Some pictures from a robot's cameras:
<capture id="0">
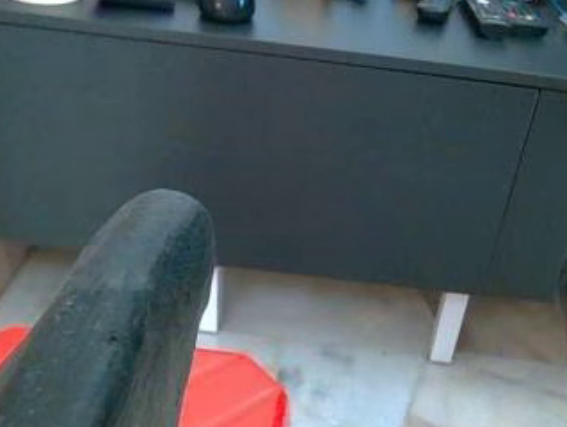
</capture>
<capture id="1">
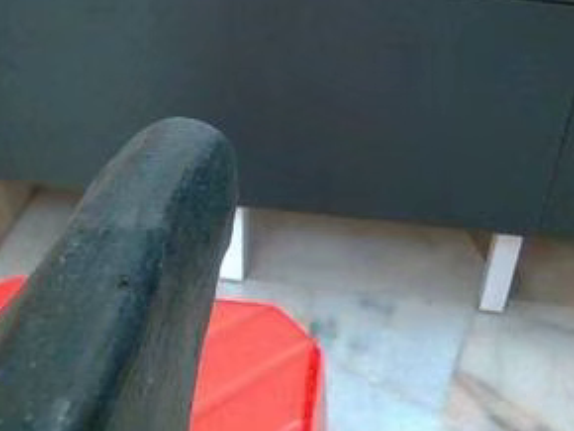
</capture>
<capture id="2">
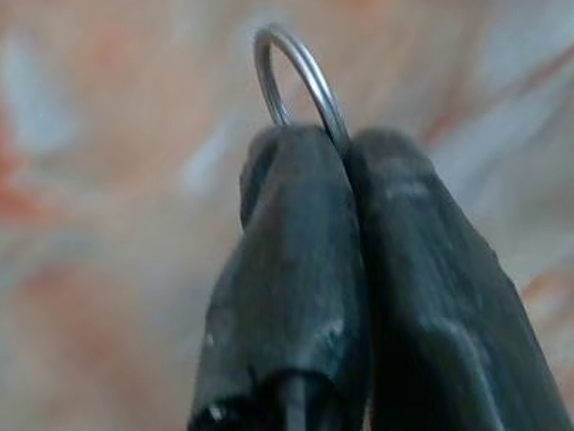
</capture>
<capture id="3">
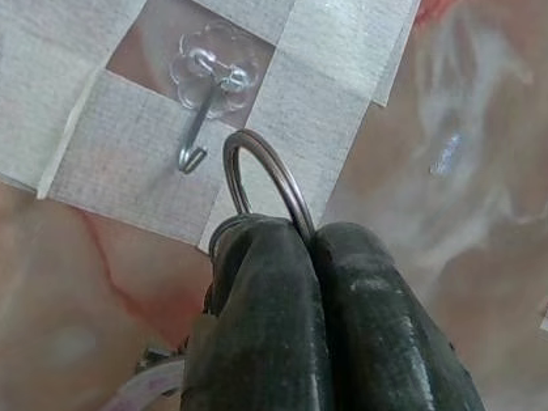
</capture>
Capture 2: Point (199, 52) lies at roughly 0.16 m from the camera.
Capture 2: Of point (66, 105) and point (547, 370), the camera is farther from point (66, 105).
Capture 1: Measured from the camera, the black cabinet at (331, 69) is 0.90 m away.
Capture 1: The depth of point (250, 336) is 0.57 m.
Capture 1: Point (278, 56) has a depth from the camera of 0.90 m.
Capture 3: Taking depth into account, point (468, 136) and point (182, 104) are 0.10 m apart.
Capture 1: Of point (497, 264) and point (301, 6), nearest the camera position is point (301, 6).
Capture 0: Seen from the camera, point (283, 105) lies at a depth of 0.89 m.
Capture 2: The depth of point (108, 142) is 0.17 m.
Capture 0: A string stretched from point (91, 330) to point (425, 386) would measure 1.13 m.
